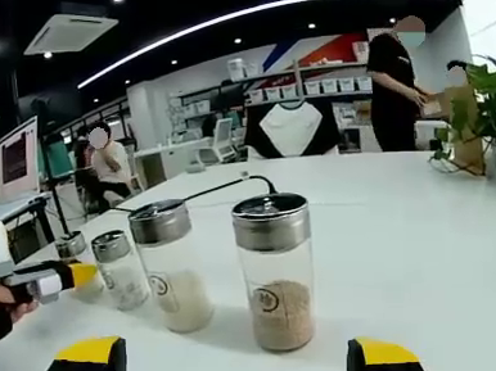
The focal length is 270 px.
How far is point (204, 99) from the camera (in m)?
5.101
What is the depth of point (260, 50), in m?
4.579
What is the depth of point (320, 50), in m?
4.109
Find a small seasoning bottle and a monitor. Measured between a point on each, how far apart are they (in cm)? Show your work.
Small seasoning bottle: pixel (271, 224), depth ≈ 16.5 cm
Monitor: pixel (14, 150), depth ≈ 65.1 cm
Offset across the image ≈ 78.3 cm
Depth offset = 65.1 − 16.5 = 48.6 cm
Total distance = √(offset across the image² + depth offset²) = √(78.3² + 48.6²) = 92.2 cm
